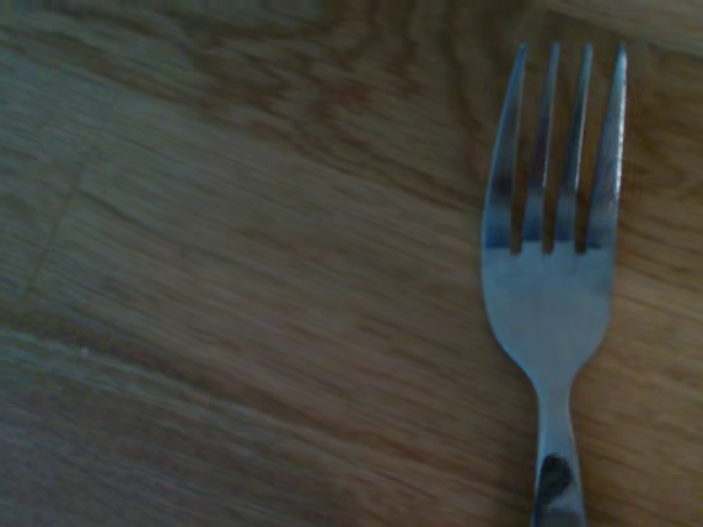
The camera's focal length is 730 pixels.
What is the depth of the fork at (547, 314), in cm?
15.6
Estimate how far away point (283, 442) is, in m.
0.16
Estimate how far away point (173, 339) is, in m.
0.17
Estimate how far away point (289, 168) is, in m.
0.17
